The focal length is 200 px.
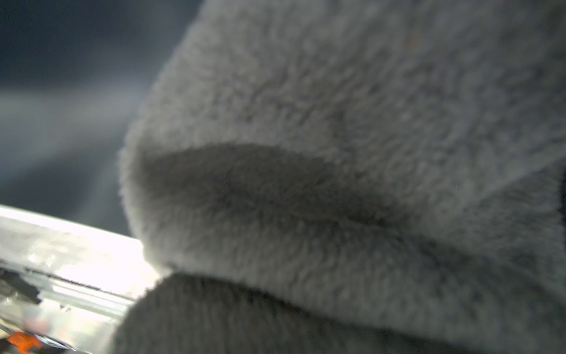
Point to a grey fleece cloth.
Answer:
(337, 153)

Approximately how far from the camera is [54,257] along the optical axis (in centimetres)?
15.1

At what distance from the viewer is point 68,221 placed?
0.362ft

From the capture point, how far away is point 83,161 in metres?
0.080

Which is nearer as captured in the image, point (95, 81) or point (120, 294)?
point (95, 81)

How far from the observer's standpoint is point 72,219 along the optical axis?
0.356 ft

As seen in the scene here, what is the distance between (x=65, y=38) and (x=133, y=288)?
0.564 feet

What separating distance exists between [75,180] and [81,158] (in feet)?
0.055

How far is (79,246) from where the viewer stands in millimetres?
129

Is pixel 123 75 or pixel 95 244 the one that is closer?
pixel 123 75

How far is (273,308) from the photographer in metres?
0.052

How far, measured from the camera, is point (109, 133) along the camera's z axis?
0.070 m

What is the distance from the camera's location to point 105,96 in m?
0.063

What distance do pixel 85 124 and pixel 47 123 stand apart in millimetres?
16

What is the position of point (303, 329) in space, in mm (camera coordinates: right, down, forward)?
(7, 37, 51)

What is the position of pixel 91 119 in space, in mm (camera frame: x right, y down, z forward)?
(-64, -18, 68)

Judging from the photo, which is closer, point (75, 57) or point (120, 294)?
point (75, 57)

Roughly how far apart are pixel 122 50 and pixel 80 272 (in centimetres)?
19.2
